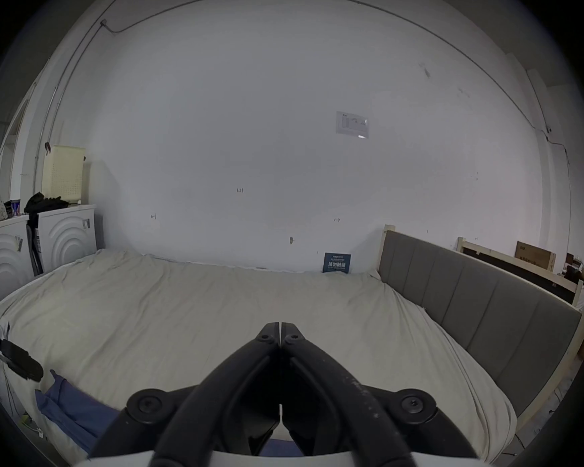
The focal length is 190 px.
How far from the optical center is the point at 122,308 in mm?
462

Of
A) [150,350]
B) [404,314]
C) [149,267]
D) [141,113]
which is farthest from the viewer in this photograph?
[141,113]

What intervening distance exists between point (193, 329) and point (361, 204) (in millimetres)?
1126

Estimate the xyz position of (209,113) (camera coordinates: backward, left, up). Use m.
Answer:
(-1.021, 0.529, 0.796)

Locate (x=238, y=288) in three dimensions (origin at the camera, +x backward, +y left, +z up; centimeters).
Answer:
(-80.9, 23.9, -24.8)

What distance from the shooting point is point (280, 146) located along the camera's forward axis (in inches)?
42.95

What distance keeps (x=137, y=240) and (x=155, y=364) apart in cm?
120.3

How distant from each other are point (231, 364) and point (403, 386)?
516mm

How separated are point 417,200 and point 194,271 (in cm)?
152.7

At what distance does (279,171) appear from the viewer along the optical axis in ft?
3.663

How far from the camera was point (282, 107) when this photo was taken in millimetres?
1046

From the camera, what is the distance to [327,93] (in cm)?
104.0

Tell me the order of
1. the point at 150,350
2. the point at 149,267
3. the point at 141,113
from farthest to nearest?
the point at 141,113
the point at 149,267
the point at 150,350

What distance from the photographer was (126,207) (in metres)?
1.086

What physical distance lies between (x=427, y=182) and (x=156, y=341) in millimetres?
1735

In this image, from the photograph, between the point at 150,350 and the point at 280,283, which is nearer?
the point at 150,350

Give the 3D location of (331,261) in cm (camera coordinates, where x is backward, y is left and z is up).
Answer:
(-121.9, -25.7, -18.2)

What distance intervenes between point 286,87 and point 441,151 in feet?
4.122

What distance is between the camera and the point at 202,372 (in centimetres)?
33.9

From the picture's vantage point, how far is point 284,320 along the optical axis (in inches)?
23.90

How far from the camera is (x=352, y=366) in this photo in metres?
0.407

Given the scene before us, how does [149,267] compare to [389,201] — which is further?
[389,201]

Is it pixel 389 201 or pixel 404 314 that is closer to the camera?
pixel 404 314
